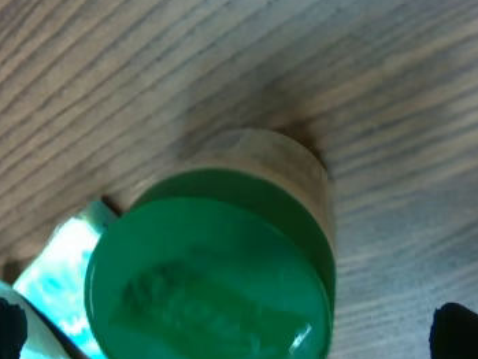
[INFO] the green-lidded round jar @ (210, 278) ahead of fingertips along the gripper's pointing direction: 16 mm
